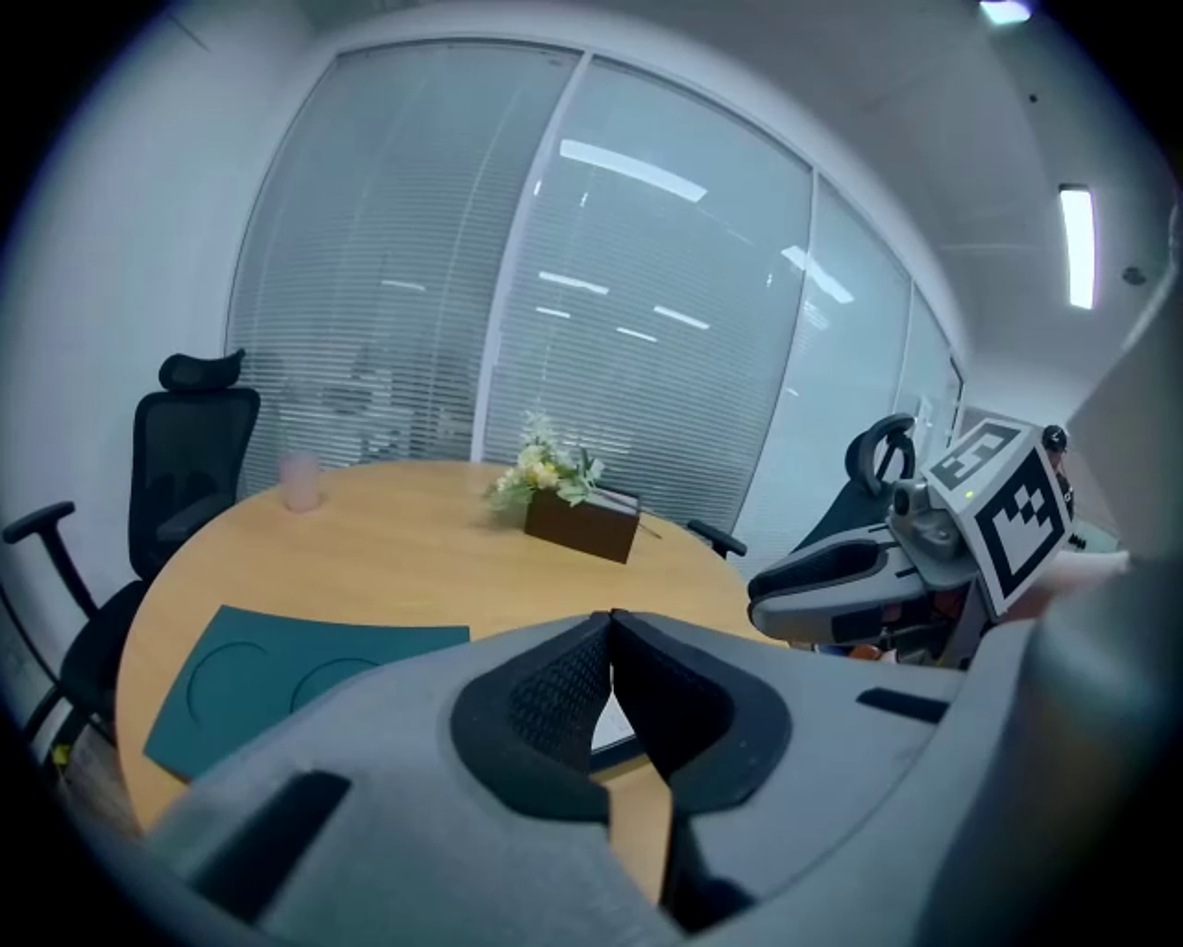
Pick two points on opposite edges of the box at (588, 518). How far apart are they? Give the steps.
True size ≈ 18.8 cm
Opposite edges: (532, 501), (635, 532)
Size in pixels = √((635 − 532)² + (532 − 501)²) = 108 px
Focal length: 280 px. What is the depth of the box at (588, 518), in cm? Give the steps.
Distance = focal length × true size / size in pixels = 280 × 18.8 / 108 = 48.7 cm
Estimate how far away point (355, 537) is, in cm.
35.7
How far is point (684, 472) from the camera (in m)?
1.034
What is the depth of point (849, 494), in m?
0.631
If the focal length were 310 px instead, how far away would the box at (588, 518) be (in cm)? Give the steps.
Distance = focal length × true size / size in pixels = 310 × 18.8 / 108 = 54.0 cm
